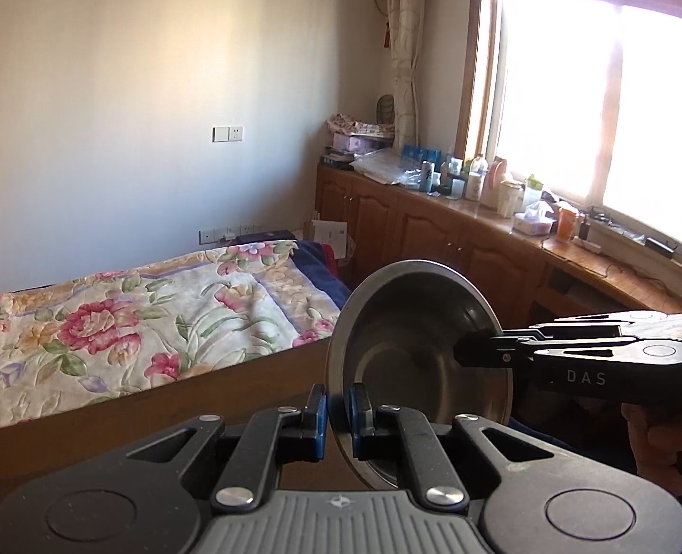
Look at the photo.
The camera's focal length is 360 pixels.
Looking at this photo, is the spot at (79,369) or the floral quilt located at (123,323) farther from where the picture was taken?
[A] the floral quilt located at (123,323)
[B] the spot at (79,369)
A
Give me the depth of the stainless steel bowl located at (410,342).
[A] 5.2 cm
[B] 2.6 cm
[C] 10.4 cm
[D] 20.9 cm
D
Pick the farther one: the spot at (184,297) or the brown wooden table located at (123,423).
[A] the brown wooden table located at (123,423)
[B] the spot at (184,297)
B
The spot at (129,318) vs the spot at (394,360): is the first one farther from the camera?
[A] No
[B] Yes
B
